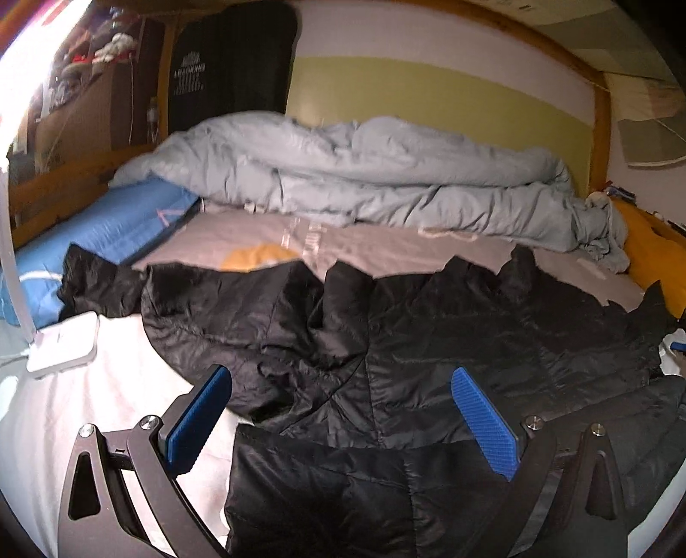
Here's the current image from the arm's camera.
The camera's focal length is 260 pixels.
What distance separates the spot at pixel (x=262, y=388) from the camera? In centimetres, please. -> Maybe 17.7 cm.
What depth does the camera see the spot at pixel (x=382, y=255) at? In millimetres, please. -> It's 478 mm away.
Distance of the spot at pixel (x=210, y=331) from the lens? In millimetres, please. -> 225 mm, roughly.
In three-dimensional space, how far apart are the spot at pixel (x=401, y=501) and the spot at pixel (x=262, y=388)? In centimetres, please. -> Straight line: 12.4 cm.
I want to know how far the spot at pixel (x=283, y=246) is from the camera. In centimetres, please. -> 47.2 cm from the camera.
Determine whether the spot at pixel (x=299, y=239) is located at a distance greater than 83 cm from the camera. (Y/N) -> N
